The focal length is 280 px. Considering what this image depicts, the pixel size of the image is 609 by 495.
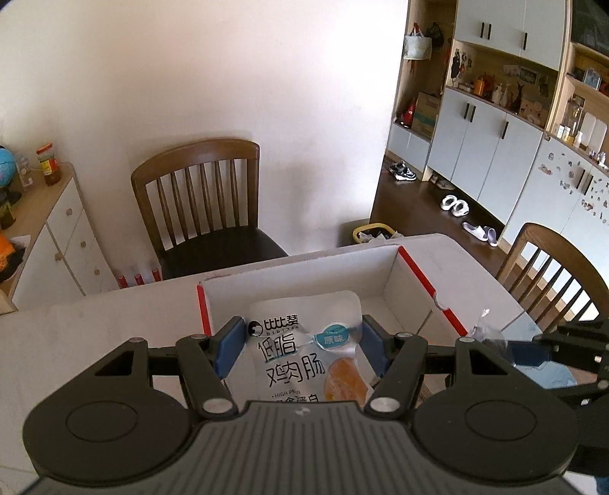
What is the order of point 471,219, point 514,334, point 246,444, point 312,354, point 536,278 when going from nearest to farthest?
point 246,444 → point 312,354 → point 514,334 → point 536,278 → point 471,219

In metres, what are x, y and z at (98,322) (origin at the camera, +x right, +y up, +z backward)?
(-0.325, -0.111, -0.364)

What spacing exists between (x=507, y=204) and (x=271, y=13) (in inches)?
78.42

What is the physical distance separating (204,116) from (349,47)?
584 millimetres

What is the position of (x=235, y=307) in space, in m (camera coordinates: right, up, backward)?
(-0.082, -0.068, -0.351)

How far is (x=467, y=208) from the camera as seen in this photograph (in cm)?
208.3

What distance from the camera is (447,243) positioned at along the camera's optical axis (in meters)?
0.577

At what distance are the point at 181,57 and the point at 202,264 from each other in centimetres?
69.3

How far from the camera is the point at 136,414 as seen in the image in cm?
5.0

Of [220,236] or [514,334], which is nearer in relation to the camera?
[514,334]

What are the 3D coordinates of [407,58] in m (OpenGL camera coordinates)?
(1.054, 1.911, -2.167)

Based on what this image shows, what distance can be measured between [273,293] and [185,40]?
32.22 inches

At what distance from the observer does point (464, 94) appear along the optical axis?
5.756 ft

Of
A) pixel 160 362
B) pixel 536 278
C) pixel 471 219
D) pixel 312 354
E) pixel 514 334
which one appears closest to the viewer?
pixel 160 362

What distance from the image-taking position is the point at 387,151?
2894 mm

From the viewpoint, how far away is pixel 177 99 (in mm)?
759

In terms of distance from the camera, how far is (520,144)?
144.4cm

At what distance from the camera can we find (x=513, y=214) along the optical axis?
5.491 ft

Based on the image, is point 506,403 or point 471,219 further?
point 471,219

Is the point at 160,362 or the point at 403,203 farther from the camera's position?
the point at 403,203

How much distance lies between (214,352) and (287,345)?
0.156 ft

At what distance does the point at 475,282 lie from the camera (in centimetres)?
49.3

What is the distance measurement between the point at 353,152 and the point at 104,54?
3.423 feet
